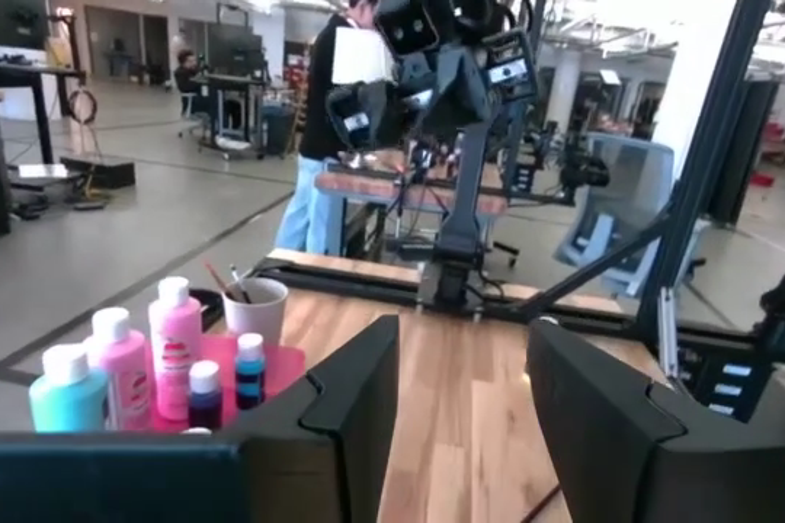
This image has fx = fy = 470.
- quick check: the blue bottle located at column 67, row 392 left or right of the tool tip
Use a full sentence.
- In the photo, the blue bottle located at column 67, row 392 is found to the left of the gripper.
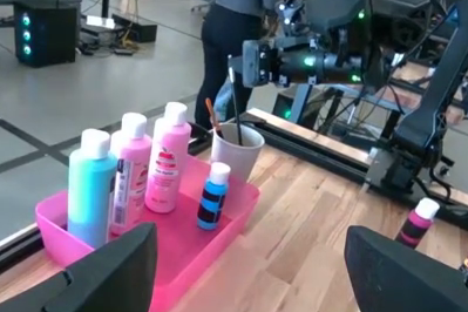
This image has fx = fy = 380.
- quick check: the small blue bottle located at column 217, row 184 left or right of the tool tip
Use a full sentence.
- In the photo, the small blue bottle located at column 217, row 184 is found to the left of the gripper.
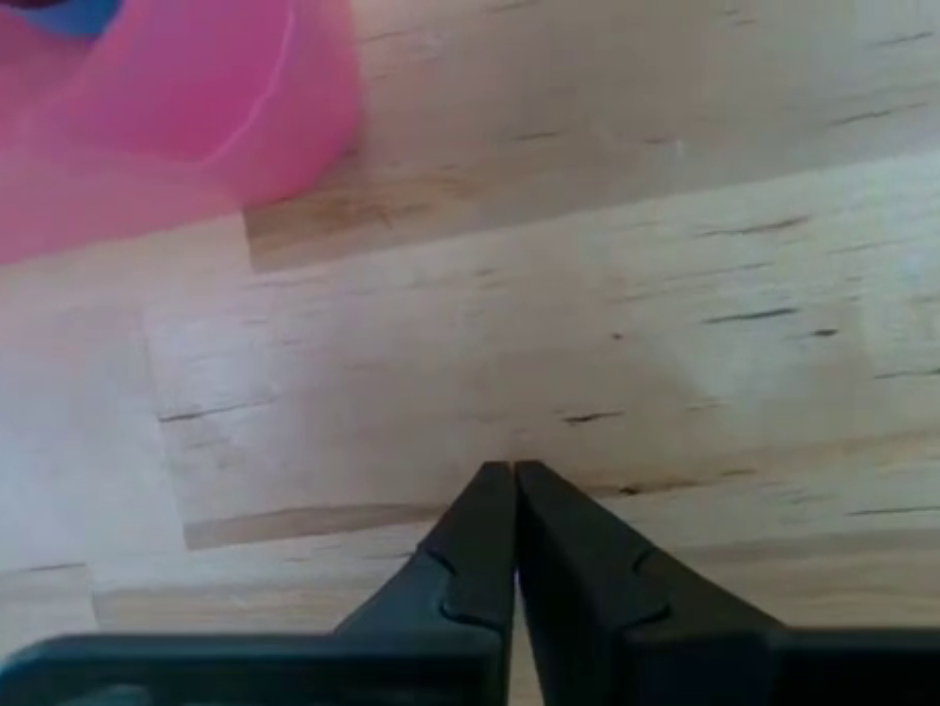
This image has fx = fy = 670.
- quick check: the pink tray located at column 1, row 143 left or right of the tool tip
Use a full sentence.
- In the photo, the pink tray located at column 1, row 143 is found to the left of the gripper.
